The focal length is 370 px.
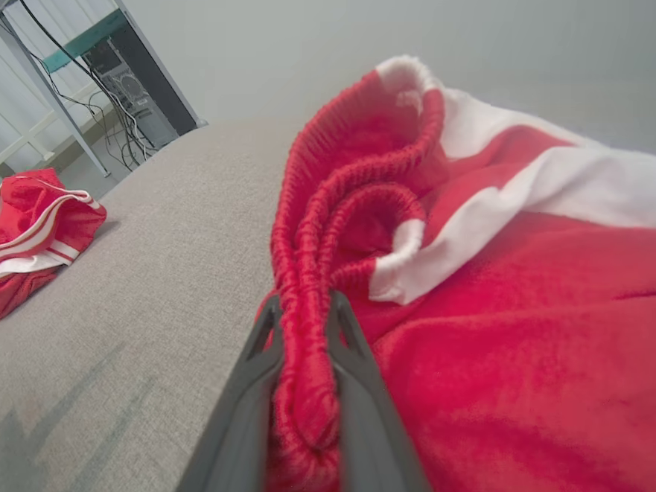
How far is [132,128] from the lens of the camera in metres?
1.689

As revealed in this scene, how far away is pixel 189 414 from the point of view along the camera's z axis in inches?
6.52

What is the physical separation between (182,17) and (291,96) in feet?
0.860

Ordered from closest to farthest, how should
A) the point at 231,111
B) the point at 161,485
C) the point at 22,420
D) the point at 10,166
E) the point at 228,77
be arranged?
the point at 161,485, the point at 22,420, the point at 228,77, the point at 231,111, the point at 10,166

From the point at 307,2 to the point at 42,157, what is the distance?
2.358 m

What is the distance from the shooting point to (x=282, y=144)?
34.2 cm

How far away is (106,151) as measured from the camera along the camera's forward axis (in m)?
2.128

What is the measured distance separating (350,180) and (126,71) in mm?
1736

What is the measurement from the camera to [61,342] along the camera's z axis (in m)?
0.255

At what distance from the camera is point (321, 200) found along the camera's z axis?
4.33 inches

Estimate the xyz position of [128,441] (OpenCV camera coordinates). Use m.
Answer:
(-0.100, 0.098, 0.170)

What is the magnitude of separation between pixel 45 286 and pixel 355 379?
0.391 metres

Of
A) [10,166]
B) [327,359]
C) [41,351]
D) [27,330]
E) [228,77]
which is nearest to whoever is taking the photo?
[327,359]

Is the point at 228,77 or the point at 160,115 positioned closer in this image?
the point at 228,77

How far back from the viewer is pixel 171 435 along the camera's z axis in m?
0.163

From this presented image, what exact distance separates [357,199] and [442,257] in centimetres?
3.8

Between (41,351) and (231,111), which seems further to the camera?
(231,111)

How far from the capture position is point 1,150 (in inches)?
79.70

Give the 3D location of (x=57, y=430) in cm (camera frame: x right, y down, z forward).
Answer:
(-16.1, 10.9, 19.7)

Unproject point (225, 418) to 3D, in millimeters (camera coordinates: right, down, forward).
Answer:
(-18, 31, 63)

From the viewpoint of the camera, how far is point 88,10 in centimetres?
246.9

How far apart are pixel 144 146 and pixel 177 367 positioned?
1.870m

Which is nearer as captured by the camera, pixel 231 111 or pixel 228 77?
pixel 228 77
